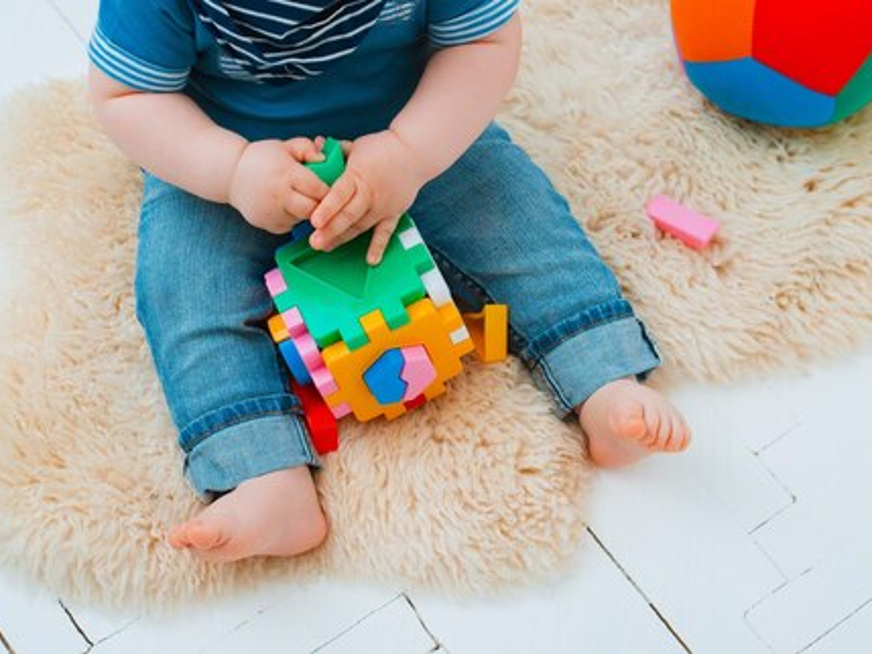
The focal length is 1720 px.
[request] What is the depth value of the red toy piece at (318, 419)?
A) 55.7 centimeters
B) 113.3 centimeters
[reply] B
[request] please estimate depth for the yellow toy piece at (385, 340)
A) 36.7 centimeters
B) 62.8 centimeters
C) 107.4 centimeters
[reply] C
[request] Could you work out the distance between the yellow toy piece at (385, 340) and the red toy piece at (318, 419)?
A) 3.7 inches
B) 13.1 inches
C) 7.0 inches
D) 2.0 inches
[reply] A
